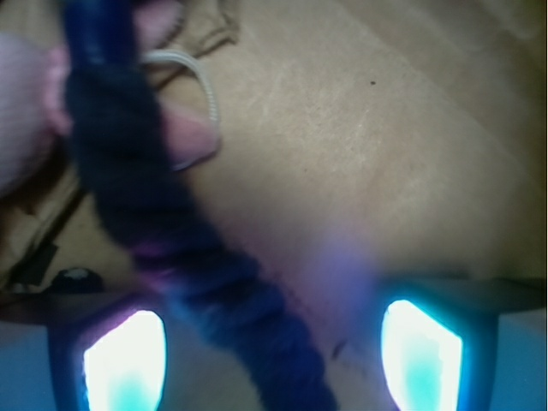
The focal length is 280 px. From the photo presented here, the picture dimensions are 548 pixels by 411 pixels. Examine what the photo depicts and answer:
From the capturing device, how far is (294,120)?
2.90 inches

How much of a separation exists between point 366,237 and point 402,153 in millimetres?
25

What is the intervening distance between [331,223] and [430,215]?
0.03 meters

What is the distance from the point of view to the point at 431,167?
75 millimetres

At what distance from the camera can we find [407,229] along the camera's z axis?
7.6 cm

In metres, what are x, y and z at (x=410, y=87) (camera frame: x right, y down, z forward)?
(0.041, -0.033, 0.075)

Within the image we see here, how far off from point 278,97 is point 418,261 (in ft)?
0.19

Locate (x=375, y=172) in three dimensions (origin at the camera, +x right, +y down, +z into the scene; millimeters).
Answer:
(31, -10, 76)

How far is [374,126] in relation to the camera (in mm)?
75

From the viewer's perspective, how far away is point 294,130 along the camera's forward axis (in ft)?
0.24

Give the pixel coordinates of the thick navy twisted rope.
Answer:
(163,249)

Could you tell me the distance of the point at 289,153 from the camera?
7.4 centimetres

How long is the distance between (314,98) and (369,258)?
0.149 feet

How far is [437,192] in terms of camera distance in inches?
2.96

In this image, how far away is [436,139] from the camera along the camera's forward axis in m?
0.07
